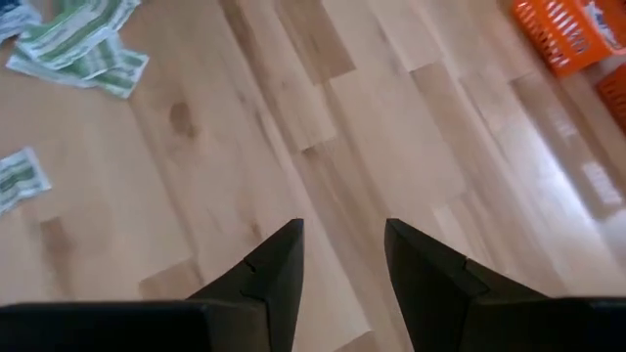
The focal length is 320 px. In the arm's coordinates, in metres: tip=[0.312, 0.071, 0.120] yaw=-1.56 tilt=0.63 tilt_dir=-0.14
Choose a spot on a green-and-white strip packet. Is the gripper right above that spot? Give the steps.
Green-and-white strip packet: at (24, 182)
Spot straight below the gripper: (310, 247)
Error right in the image ≈ -0.199 m
Error up in the image ≈ 0.041 m
Image right, in the arm's axes = (cos(yaw), sin(yaw)) = (cos(-1.56), sin(-1.56)) = (0.011, -1.000)
Image up, in the arm's axes = (-sin(yaw), cos(yaw)) = (1.000, 0.011)
Move = error right · image right + error up · image up = -0.199 · (0.011, -1.000) + 0.041 · (1.000, 0.011) = (0.039, 0.199) m
Target = tip + move = (0.312, 0.071) + (0.039, 0.199) = (0.351, 0.270) m
Length of the move = √(0.039² + 0.199²) = 0.203 m
Lined up (within 0.02 m)? 0.203 ≥ 0.02, so no
